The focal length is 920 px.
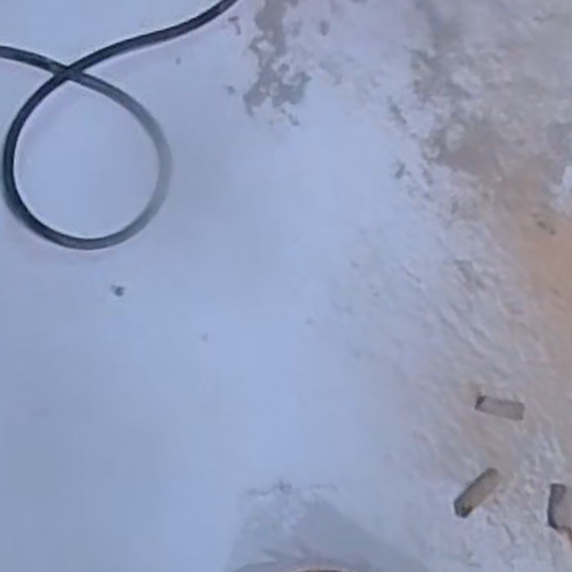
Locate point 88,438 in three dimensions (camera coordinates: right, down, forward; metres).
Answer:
(-0.114, 0.088, 0.522)

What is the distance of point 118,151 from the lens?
55.5 cm

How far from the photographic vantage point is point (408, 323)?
542mm

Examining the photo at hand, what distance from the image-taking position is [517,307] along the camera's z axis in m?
0.547

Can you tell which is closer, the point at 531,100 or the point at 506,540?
the point at 506,540

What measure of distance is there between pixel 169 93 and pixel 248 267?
12.5 centimetres

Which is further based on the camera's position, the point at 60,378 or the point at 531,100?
the point at 531,100

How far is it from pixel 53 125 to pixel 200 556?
0.271 metres

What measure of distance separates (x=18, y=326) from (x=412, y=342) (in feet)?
0.760

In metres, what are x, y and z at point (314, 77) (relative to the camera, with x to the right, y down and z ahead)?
(0.018, -0.131, 0.578)

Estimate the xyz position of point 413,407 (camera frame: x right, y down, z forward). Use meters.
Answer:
(0.073, 0.070, 0.528)

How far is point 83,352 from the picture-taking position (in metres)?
0.532

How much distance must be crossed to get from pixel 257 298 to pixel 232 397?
6.0cm

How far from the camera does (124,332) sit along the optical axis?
53.5 centimetres

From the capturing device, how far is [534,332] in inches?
21.43

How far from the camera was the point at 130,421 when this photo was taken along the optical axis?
526mm

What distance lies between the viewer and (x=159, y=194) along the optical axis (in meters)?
0.553

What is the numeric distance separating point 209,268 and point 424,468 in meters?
0.169

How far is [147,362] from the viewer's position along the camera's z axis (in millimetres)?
532

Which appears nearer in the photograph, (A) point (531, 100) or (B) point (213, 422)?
(B) point (213, 422)

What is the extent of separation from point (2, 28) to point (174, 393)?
0.255m
